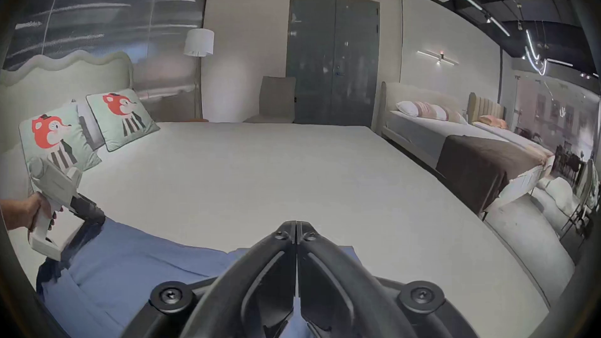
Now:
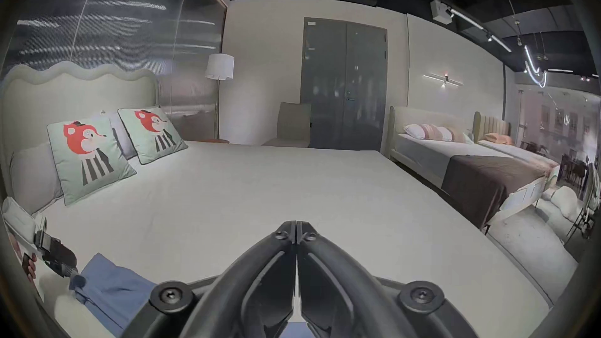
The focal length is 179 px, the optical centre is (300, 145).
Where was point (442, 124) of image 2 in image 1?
[436, 102]
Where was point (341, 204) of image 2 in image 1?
[317, 192]
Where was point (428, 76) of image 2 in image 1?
[422, 52]
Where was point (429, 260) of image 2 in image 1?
[429, 276]
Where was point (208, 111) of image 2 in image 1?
[190, 91]
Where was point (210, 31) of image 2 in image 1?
[191, 9]
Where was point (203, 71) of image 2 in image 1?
[181, 49]
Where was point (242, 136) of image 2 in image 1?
[223, 114]
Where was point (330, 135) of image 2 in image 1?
[319, 112]
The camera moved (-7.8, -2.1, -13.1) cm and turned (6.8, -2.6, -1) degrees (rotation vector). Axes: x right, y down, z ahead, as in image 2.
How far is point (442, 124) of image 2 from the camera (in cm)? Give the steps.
In image 1: (436, 102)
Lens distortion: too large to triangulate
Depth ≈ 255.7 cm
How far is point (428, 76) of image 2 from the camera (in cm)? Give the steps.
In image 1: (422, 52)
Lens distortion: too large to triangulate
Depth ≈ 262.0 cm
